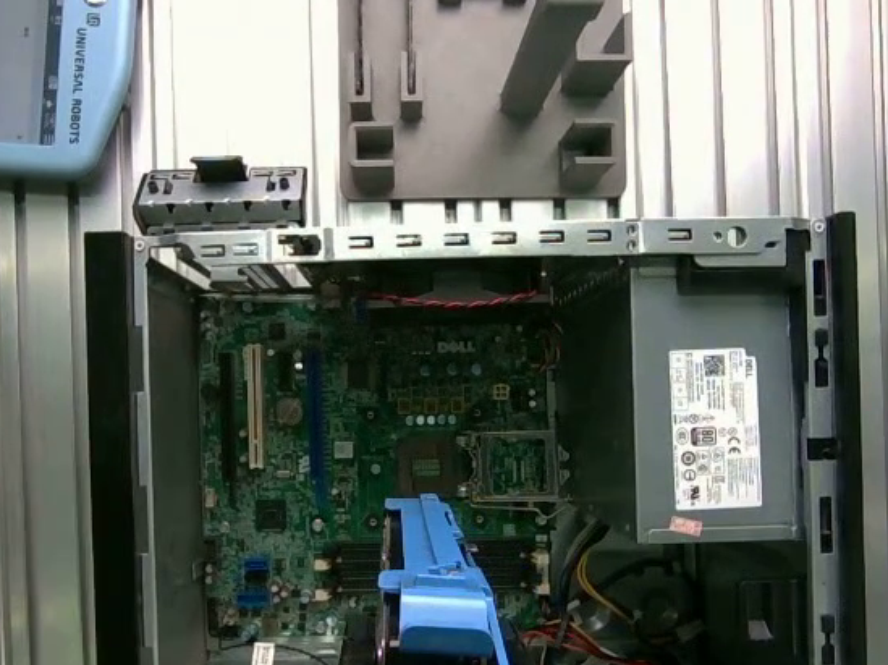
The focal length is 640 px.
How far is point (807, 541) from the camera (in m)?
0.30
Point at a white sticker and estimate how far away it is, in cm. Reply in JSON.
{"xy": [714, 397], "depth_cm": 30.9}
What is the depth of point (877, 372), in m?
0.47
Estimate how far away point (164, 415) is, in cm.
33.9
